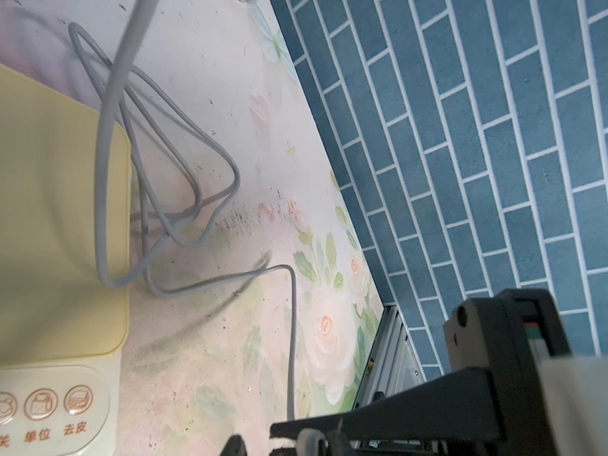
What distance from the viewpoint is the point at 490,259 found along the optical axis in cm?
54.4

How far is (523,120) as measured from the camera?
0.468 metres

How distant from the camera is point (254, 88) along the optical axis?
386mm

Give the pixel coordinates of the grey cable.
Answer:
(291,340)

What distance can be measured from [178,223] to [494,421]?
219 millimetres

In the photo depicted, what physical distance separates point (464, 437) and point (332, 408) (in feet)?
0.955

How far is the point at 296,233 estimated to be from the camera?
0.380 metres

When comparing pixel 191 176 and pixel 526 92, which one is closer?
pixel 191 176

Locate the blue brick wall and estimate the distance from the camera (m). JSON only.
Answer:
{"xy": [521, 160], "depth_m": 0.484}

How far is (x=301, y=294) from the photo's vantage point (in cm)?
35.5

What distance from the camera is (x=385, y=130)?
1.763 ft

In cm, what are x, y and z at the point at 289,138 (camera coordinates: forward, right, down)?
(42.9, -2.2, -10.9)

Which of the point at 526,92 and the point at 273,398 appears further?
the point at 526,92

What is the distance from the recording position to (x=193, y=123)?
0.900ft

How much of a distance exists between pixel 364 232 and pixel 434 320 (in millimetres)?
222

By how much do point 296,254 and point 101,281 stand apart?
0.239 m

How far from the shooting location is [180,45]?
0.292 m

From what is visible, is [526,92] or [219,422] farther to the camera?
[526,92]

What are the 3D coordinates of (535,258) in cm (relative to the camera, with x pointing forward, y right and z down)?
(51.7, 37.2, 4.9)
